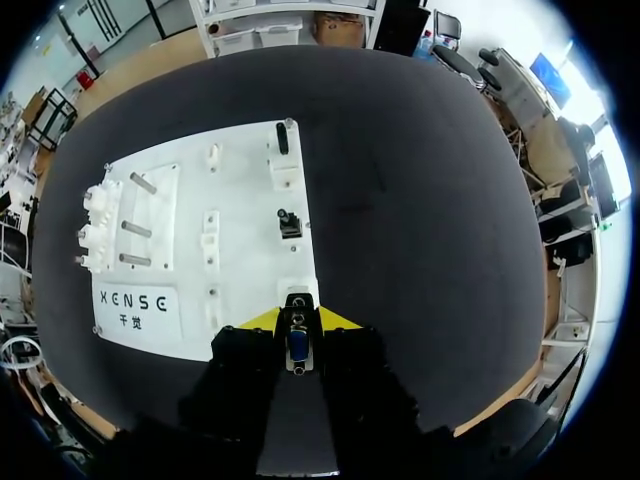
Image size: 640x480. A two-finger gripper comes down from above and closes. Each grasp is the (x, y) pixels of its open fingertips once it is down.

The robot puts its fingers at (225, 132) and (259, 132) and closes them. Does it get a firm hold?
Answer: No

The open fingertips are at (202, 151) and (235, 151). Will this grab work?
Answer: Yes

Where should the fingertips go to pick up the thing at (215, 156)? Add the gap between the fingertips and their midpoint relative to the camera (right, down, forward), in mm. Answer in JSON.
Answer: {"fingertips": [[202, 158], [228, 161]], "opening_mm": 34, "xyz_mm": [-100, -79, 202]}

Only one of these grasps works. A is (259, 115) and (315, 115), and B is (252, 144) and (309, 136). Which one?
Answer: B

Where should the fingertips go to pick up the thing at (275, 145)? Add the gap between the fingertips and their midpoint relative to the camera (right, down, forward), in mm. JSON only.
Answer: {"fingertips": [[251, 151], [313, 153]], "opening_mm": 58, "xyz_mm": [-24, -75, 184]}

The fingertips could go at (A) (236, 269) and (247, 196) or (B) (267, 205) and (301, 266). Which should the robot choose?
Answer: B

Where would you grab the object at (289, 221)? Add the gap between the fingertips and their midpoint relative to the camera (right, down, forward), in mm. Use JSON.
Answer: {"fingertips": [[268, 232], [314, 230]], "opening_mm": 40, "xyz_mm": [-15, -2, 186]}

